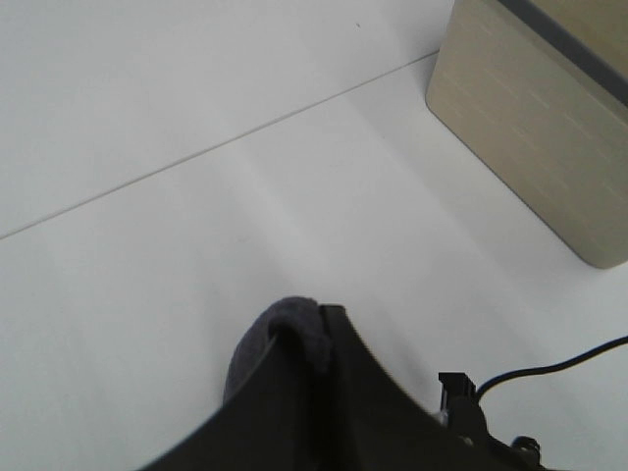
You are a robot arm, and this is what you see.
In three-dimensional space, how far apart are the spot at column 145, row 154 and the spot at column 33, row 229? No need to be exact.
14 cm
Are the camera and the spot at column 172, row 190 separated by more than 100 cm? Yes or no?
No
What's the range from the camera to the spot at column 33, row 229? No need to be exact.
52 cm
